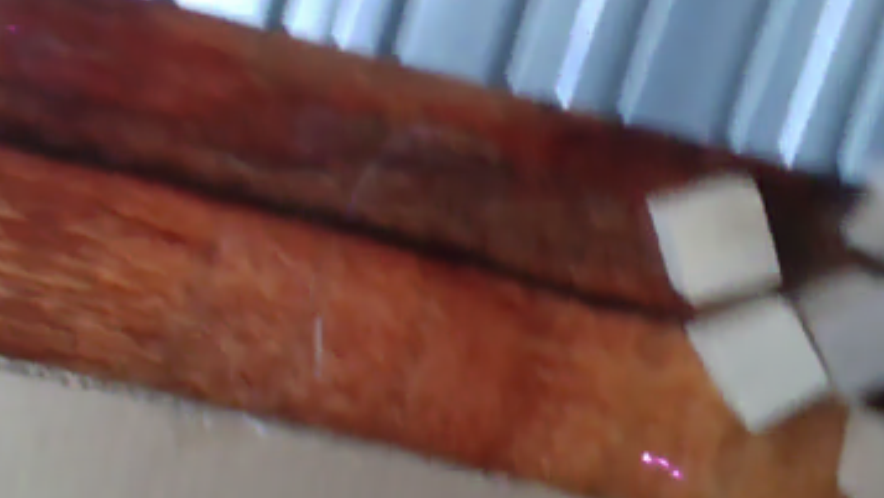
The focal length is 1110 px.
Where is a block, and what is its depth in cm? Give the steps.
Location: (714, 229)
Edge pixels: (698, 182), (732, 298)
Size in the image = √((732 - 698)² + (298 - 182)²) = 121 px
Actual size ≈ 4.0 cm
Depth = focal length · actual size / size in the image = 1110 · 4.0 / 121 = 36.7 cm
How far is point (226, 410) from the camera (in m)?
0.398
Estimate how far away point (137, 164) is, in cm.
39.1
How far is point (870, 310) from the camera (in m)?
0.365
